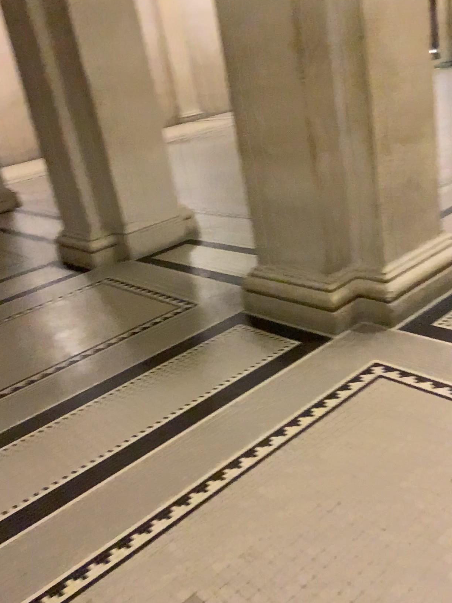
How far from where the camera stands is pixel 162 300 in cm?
395

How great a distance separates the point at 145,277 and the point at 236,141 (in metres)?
1.73

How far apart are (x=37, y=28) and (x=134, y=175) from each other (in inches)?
50.8

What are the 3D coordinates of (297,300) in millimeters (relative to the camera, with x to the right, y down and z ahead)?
(380, -9, 3106)

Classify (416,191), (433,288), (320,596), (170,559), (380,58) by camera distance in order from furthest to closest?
(433,288) > (416,191) > (380,58) > (170,559) > (320,596)

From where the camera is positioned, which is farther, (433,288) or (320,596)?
(433,288)

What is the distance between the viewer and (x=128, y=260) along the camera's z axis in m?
4.96

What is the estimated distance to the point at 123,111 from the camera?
188 inches

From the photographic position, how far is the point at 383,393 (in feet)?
8.00

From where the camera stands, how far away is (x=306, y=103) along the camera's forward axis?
2.77 meters

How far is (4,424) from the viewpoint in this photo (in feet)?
9.12

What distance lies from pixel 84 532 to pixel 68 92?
3.70 metres

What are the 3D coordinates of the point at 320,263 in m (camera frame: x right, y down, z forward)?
(0.50, -0.20, 3.09)

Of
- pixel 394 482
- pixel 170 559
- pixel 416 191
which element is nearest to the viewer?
pixel 170 559

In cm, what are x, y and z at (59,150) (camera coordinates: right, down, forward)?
(-133, -121, 475)

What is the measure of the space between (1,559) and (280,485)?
95 centimetres

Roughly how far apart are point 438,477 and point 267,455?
0.61 m

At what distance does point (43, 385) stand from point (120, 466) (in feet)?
3.21

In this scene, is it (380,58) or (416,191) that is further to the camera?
(416,191)

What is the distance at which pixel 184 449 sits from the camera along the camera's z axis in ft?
7.67

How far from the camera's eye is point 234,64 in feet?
9.30

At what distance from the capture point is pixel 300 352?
2917 mm
